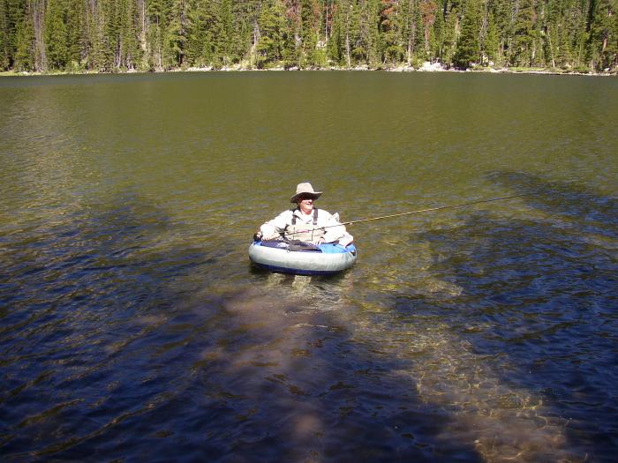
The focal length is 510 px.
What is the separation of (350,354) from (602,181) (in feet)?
60.1

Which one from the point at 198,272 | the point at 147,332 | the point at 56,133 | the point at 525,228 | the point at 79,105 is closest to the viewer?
the point at 147,332

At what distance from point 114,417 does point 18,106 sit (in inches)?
2244

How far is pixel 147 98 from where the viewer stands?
64.6m

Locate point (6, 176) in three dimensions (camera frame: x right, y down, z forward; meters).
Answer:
(-13.91, -2.52, 23.52)

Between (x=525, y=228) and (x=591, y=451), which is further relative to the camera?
(x=525, y=228)

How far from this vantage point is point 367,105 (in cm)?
5575

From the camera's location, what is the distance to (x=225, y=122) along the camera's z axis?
42750mm

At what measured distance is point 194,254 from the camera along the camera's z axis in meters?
14.4

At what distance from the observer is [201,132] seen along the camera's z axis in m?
37.3

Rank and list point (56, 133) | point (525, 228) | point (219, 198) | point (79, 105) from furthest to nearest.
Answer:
point (79, 105), point (56, 133), point (219, 198), point (525, 228)

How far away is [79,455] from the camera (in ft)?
22.2

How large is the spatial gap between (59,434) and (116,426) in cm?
75

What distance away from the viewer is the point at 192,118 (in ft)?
148

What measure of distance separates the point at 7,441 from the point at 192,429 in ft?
8.14

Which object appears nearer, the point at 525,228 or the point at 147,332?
the point at 147,332

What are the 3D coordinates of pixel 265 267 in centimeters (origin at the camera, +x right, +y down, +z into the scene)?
(-110, 91, 1289)

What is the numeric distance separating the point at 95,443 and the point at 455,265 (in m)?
9.81

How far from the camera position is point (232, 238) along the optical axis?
15.7 m

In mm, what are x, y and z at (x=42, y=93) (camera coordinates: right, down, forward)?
(-36453, -18861, 70000)

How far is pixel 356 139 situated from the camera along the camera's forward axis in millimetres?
34688

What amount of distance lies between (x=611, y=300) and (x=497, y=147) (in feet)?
69.8

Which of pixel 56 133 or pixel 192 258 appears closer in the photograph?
pixel 192 258
